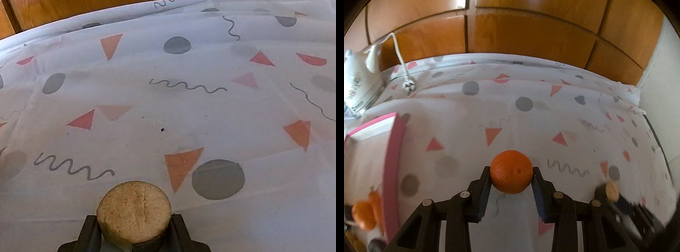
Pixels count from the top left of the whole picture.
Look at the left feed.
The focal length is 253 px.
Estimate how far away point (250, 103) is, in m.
0.174
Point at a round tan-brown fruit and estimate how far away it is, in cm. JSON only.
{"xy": [135, 209], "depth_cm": 10.9}
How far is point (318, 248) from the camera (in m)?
0.091
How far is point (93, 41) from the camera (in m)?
0.257
